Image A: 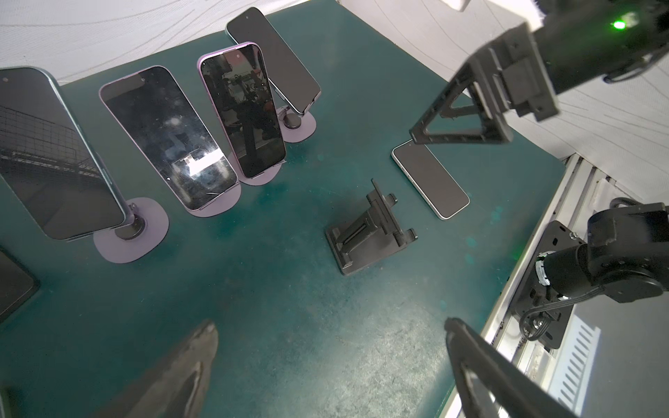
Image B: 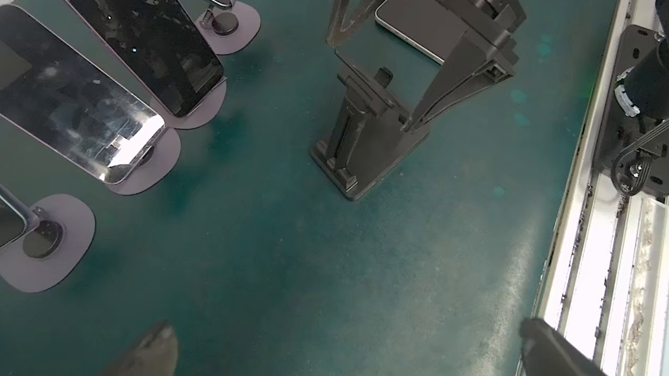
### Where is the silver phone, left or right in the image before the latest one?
right

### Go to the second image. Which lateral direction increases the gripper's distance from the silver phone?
right

